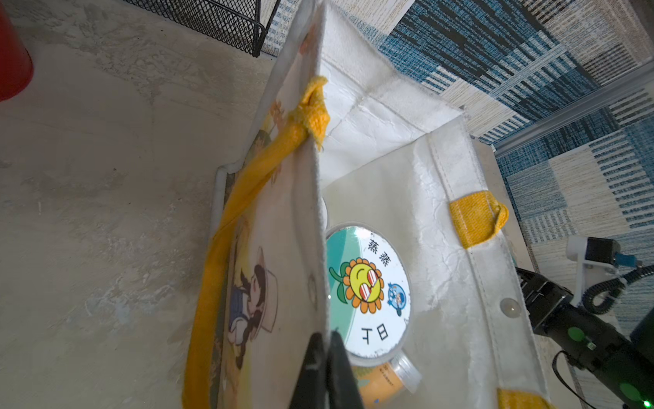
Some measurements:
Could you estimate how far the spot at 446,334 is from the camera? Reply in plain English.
Close to 22.6cm.
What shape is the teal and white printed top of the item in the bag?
It is round, like a disc.
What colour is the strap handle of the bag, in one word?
Yellow
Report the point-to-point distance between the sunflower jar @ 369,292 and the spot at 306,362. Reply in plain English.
Straight line: 9.2cm.
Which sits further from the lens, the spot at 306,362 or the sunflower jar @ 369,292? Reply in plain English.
It would be the sunflower jar @ 369,292.
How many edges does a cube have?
Twelve edges
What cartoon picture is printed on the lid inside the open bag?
A smiling sunflower
